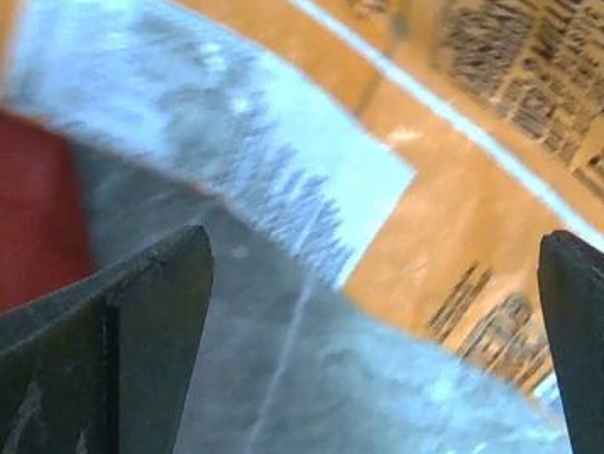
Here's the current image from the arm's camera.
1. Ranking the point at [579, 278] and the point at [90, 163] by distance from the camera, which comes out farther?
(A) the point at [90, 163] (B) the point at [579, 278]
(A) the point at [90, 163]
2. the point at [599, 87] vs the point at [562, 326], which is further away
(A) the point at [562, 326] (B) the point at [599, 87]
(B) the point at [599, 87]
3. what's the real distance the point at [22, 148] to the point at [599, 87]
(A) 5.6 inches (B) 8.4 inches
(B) 8.4 inches
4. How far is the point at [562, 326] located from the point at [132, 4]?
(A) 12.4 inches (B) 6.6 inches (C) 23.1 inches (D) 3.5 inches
(B) 6.6 inches
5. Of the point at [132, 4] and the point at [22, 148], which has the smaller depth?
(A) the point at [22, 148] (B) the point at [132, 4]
(B) the point at [132, 4]
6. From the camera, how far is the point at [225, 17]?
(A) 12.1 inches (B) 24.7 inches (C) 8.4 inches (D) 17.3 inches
(C) 8.4 inches
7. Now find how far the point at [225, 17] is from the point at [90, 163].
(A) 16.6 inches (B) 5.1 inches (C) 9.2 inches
(B) 5.1 inches
